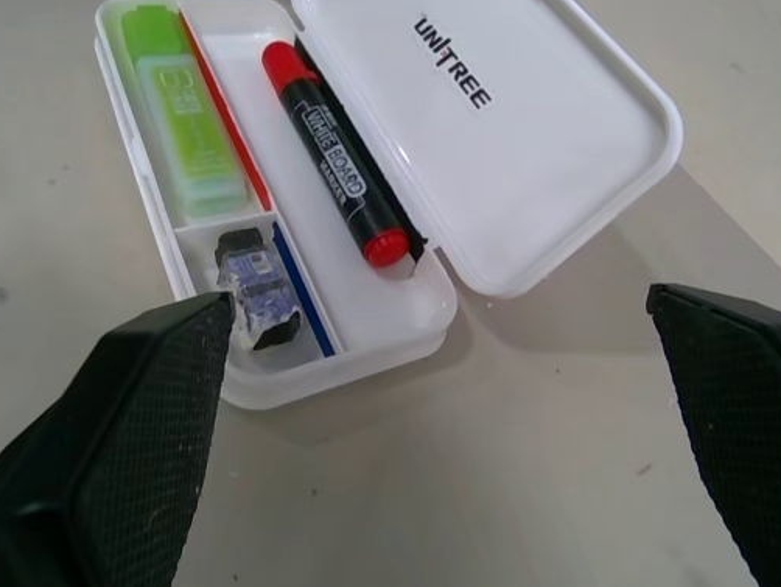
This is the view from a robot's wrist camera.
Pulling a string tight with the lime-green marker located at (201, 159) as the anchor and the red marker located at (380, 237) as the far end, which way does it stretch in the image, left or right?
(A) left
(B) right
(B)
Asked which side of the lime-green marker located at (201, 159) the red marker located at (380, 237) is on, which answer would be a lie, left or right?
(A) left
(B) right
(A)
